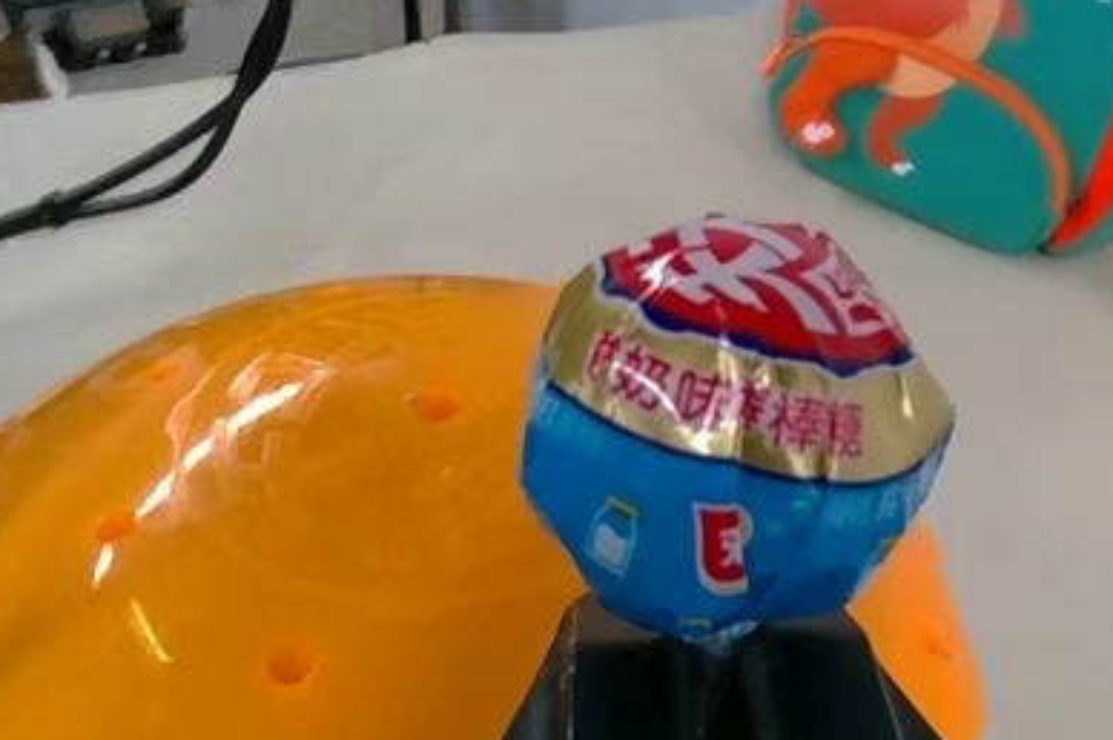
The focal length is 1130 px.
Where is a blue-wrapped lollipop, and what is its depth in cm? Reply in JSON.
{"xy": [738, 437], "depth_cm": 7.1}
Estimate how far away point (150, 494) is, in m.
0.147
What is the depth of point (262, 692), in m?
0.128
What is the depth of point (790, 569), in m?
0.074
